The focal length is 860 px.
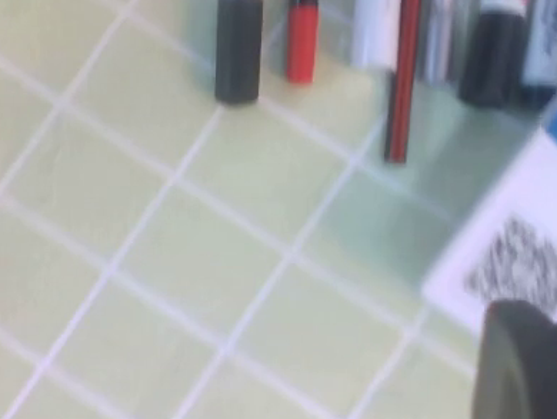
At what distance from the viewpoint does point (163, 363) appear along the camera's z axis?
28.9 cm

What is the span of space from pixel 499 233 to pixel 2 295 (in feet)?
0.54

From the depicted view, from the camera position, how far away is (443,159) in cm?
29.6

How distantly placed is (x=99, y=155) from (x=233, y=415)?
0.10 m

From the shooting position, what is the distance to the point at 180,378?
0.29 metres

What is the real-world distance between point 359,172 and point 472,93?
0.146 ft

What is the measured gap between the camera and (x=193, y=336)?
0.29 metres

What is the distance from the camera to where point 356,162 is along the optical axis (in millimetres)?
296

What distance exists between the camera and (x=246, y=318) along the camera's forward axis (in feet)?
0.95

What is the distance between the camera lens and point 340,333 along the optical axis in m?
0.29

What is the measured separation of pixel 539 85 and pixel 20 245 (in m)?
0.18

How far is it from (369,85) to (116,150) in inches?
3.53

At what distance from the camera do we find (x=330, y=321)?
291mm

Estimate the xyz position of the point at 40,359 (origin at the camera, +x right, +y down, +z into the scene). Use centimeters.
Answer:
(-8.0, 5.1, 28.8)

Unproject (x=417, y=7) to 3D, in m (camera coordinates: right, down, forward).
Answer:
(0.046, -0.068, 0.294)

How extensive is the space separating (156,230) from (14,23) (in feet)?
0.29

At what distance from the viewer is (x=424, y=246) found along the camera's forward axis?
294 millimetres

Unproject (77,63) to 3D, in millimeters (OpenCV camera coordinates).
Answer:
(-70, -51, 296)
